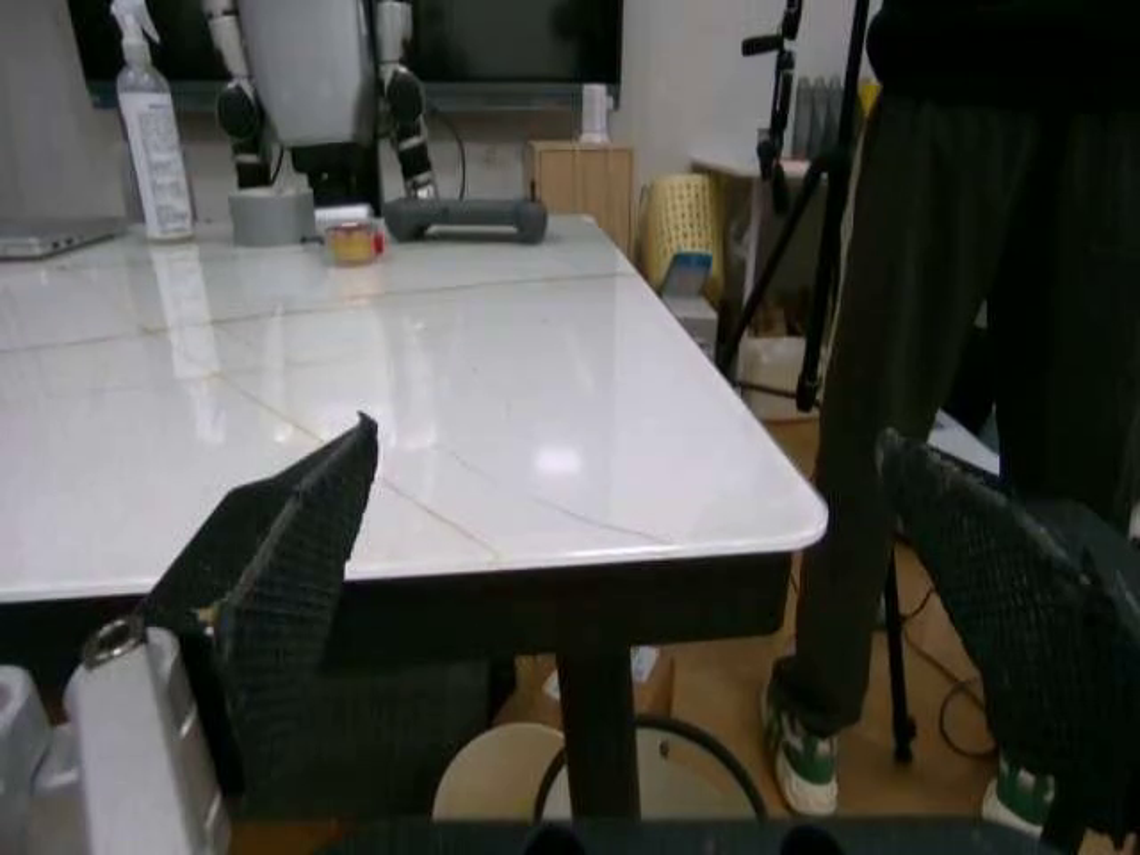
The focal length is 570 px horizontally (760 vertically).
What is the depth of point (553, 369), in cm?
38.5
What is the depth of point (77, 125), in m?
2.214
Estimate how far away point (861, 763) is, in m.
1.125
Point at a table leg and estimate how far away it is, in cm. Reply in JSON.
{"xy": [595, 684], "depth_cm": 33.3}
